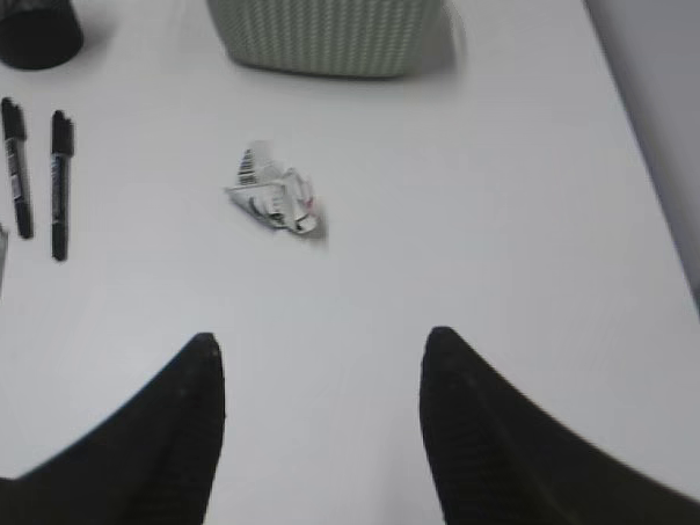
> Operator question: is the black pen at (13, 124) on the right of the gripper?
no
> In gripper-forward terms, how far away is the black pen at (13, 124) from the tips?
35.2 cm
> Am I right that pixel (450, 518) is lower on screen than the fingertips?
yes
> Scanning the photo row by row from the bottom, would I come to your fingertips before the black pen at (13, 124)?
yes
